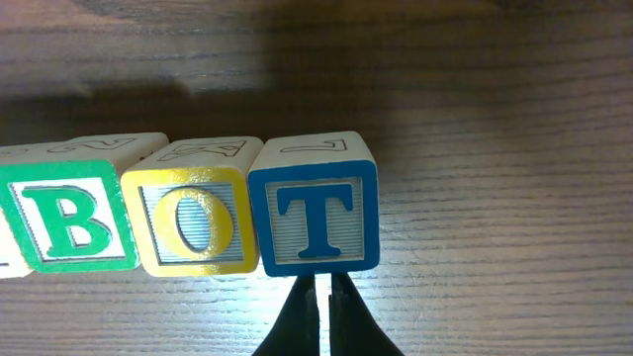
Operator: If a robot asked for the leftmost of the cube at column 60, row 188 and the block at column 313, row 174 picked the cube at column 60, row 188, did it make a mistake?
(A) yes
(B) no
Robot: B
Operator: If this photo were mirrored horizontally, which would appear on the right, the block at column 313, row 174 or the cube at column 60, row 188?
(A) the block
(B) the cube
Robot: B
